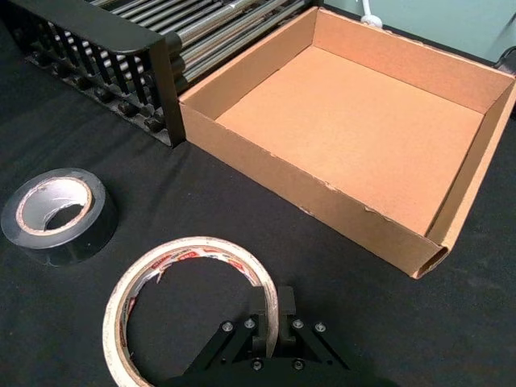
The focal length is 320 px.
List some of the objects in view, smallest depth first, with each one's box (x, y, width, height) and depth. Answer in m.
gray duct tape roll: [1, 169, 116, 97], 0.214 m
brown cardboard box: [181, 8, 335, 270], 0.263 m

